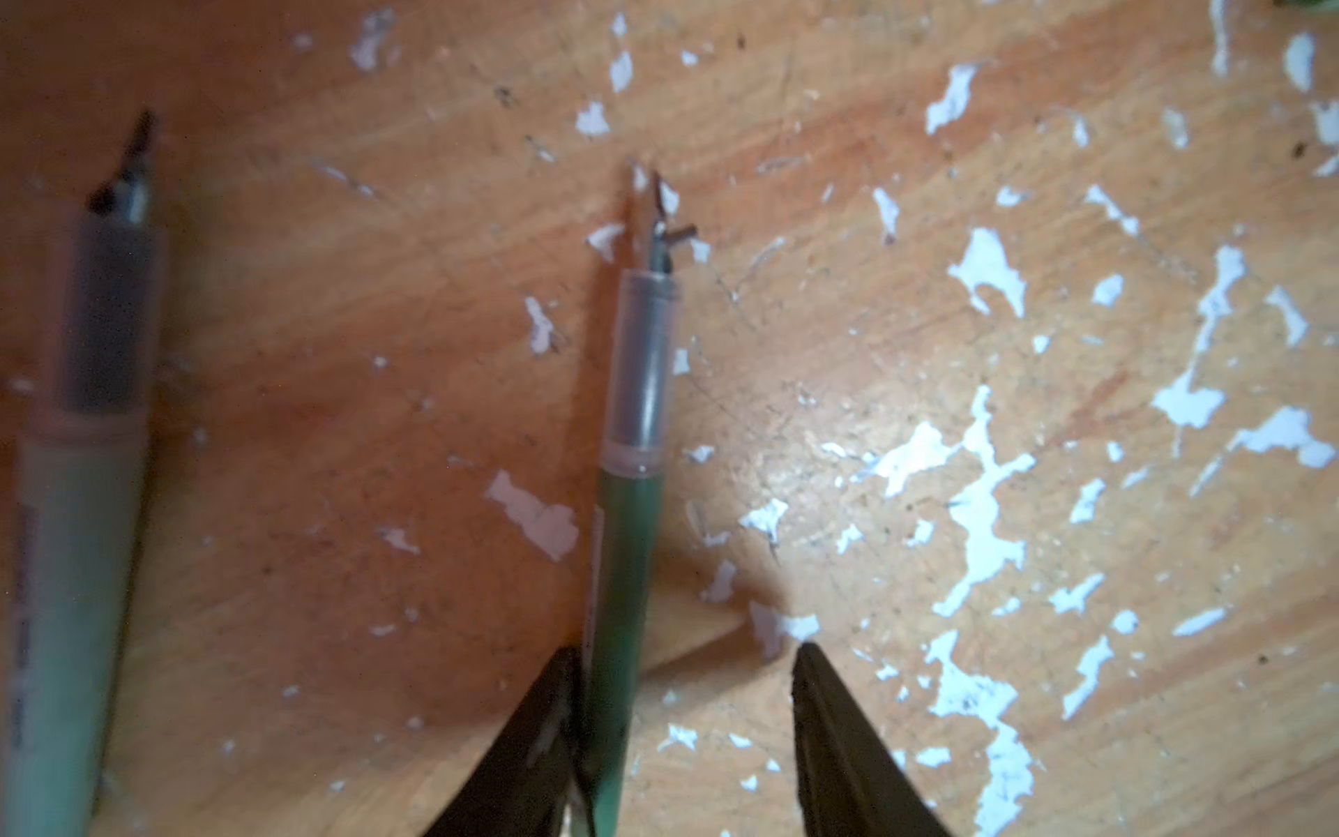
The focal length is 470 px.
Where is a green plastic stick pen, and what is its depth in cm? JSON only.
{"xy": [648, 289], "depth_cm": 7.8}
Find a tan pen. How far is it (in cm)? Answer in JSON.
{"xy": [123, 294], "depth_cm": 6.6}
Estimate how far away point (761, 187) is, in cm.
8.1
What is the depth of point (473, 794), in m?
0.06
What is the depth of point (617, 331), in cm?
8.0
